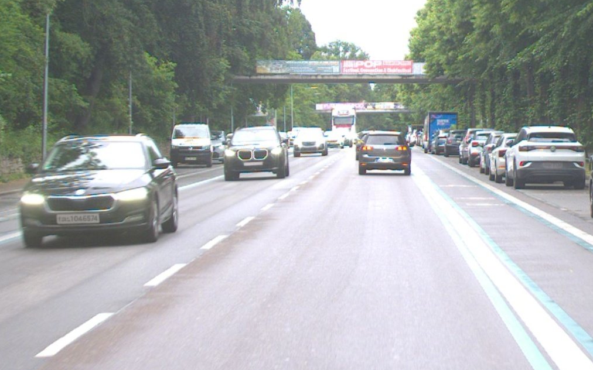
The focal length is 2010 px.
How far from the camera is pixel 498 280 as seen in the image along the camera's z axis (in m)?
20.4

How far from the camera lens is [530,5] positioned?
221ft

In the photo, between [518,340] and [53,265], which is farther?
[53,265]

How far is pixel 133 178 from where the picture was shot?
27497 mm

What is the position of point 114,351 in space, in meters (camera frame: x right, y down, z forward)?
(-1.21, 1.11, 13.53)

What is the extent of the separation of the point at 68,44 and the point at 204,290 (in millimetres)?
50888

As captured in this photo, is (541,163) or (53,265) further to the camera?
(541,163)

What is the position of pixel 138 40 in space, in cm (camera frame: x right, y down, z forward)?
(-605, -554, 7744)

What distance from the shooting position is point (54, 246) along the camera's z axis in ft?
89.7

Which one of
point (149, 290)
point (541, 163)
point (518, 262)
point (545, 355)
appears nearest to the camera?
point (545, 355)

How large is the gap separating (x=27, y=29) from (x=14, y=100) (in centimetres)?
437

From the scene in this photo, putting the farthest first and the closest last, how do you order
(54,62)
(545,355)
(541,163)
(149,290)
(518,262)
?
(54,62) → (541,163) → (518,262) → (149,290) → (545,355)

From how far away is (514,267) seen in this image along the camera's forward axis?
22.3 metres

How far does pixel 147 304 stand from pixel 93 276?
3.59 meters

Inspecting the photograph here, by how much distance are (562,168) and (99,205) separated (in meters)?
25.8

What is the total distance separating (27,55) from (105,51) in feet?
57.3

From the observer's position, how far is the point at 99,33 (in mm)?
77522

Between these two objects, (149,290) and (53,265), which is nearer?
(149,290)

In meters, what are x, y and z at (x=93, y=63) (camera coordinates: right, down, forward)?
(-7.62, -4.53, 75.82)

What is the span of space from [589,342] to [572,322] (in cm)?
153

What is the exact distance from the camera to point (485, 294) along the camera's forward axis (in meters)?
18.4

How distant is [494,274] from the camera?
20895 mm

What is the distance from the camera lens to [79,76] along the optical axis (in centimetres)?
7973
